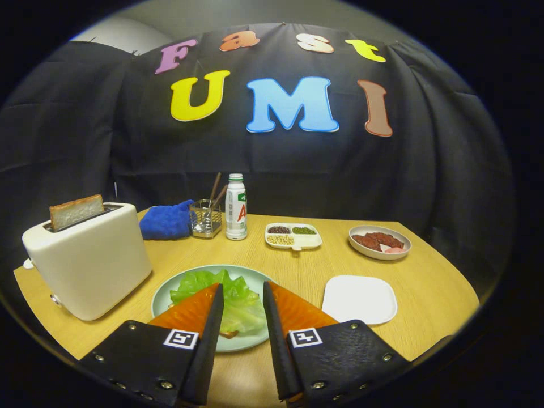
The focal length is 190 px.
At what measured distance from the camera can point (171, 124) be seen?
693mm

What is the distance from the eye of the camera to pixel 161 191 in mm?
776

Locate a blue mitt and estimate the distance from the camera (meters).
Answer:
[166,221], 0.477 meters

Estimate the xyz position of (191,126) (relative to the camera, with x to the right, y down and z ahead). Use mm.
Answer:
(-336, -395, 691)

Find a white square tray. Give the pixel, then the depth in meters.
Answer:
(359, 298), 0.271 meters

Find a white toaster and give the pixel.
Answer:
(89, 267)

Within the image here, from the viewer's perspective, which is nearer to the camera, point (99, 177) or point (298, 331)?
point (298, 331)

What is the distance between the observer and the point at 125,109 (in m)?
0.674

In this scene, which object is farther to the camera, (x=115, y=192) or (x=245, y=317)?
(x=115, y=192)

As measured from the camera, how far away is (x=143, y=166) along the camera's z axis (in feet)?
2.461

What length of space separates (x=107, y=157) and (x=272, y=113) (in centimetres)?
96.4

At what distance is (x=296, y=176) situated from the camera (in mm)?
704

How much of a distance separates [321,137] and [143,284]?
0.754m

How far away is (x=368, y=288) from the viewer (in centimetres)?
30.0

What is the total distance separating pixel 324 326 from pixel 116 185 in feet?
3.908

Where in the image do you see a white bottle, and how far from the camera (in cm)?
(236,207), 49.4 cm

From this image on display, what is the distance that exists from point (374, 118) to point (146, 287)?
3.149ft

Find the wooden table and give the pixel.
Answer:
(433, 289)

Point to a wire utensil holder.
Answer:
(206, 218)

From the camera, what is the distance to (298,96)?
614mm

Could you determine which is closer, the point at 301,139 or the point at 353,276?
the point at 353,276

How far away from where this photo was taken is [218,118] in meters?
0.675

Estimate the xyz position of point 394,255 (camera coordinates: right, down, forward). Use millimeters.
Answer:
(323, 144, 388)
